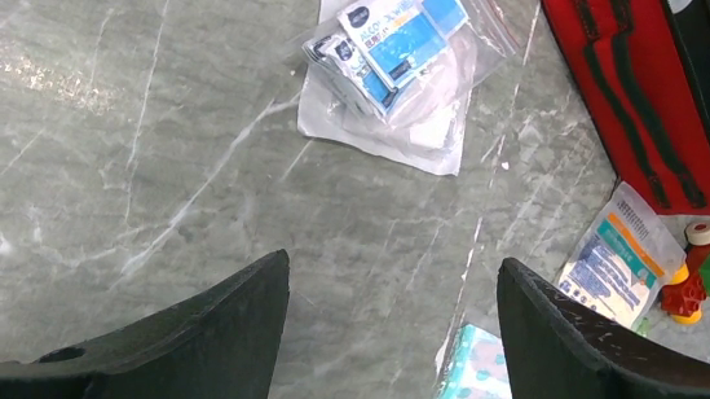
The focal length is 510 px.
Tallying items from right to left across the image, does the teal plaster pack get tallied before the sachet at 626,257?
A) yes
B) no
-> B)
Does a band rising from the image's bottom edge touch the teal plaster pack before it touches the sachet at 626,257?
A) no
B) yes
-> B)
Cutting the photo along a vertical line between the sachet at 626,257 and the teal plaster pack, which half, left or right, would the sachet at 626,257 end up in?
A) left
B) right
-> B)
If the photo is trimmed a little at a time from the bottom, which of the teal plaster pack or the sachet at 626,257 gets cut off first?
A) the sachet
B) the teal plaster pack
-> B)
